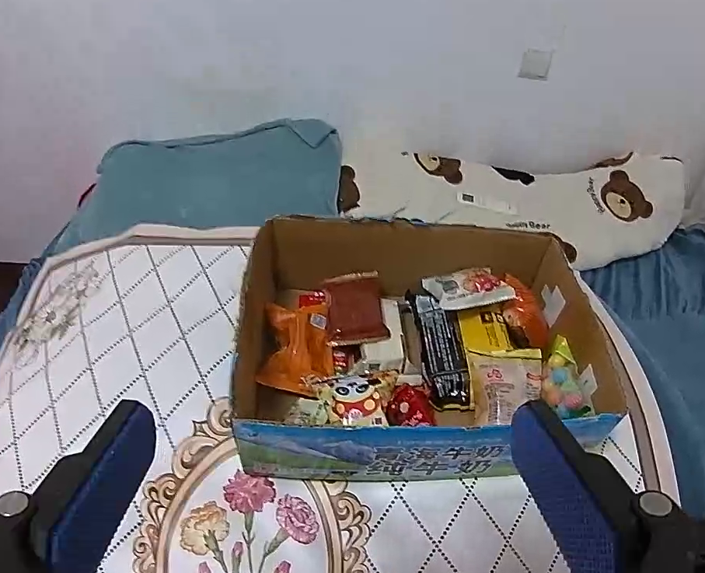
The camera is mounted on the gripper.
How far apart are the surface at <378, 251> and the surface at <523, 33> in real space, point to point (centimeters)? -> 91.9 centimeters
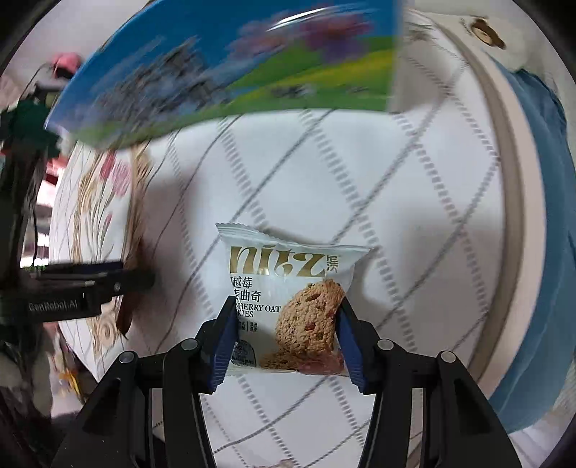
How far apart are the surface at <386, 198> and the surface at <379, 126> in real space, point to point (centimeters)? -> 5.2 centimeters
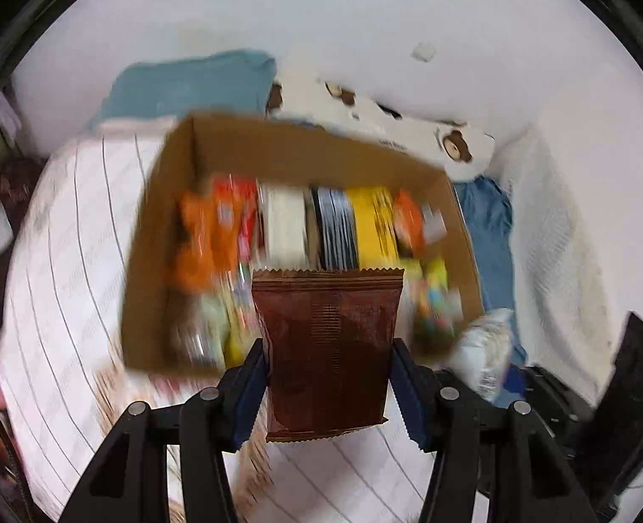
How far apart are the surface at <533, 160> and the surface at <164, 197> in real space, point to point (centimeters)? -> 148.3 centimeters
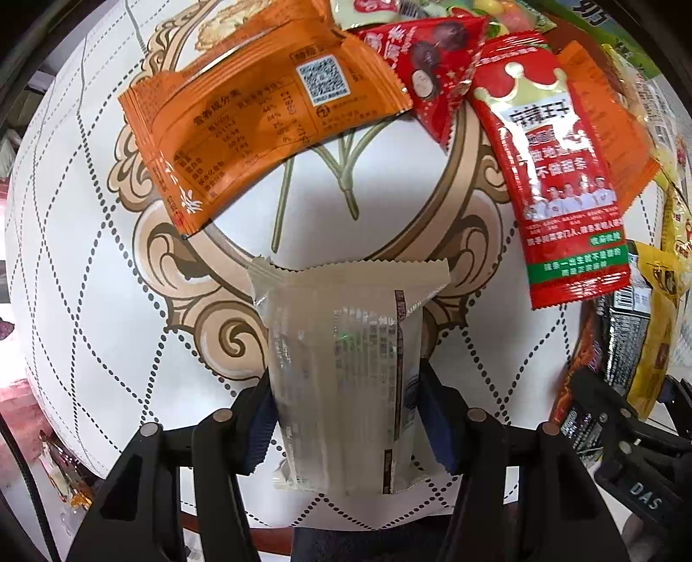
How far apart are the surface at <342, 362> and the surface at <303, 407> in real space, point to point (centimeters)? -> 2.3 centimeters
